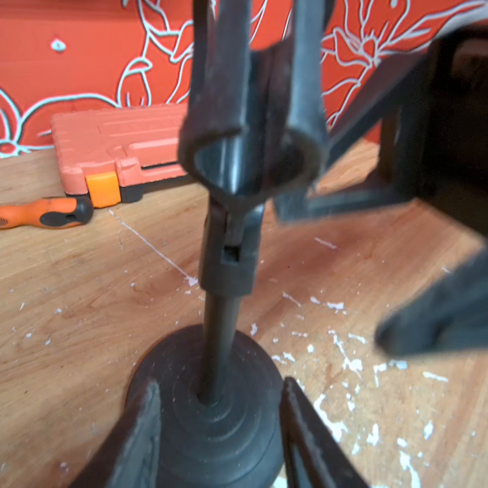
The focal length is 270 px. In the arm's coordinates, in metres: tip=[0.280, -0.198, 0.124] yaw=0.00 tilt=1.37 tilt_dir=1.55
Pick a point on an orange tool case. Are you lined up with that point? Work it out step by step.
Orange tool case: pixel (117, 146)
Where the gripper would land, going straight down: (207, 475)
Offset right in the image: about -0.128 m
Offset up in the image: about 0.307 m
Image right, in the arm's axes = (cos(yaw), sin(yaw)) = (cos(0.00), sin(0.00)) = (1.000, 0.000)
Image up, in the arm's axes = (-sin(yaw), cos(yaw)) = (0.000, 1.000)
Move = offset right * image right + offset up * image up = -0.128 * (1.000, 0.000) + 0.307 * (0.000, 1.000) = (-0.128, 0.307) m
Goal = tip + move = (0.280, -0.198) + (-0.128, 0.307) = (0.152, 0.109) m
Length of the move = sqrt((-0.128)^2 + 0.307^2) = 0.333 m
Lined up (within 0.02 m)? 0.333 >= 0.02, so no
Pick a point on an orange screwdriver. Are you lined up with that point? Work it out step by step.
Orange screwdriver: pixel (49, 212)
Where the gripper would land, going straight down: (207, 475)
Offset right in the image: about -0.178 m
Offset up in the image: about 0.206 m
Image right, in the arm's axes = (cos(yaw), sin(yaw)) = (cos(0.00), sin(0.00)) = (1.000, 0.000)
Image up, in the arm's axes = (-sin(yaw), cos(yaw)) = (0.000, 1.000)
Move = offset right * image right + offset up * image up = -0.178 * (1.000, 0.000) + 0.206 * (0.000, 1.000) = (-0.178, 0.206) m
Goal = tip + move = (0.280, -0.198) + (-0.178, 0.206) = (0.102, 0.008) m
Length of the move = sqrt((-0.178)^2 + 0.206^2) = 0.272 m
Lined up (within 0.02 m)? 0.272 >= 0.02, so no
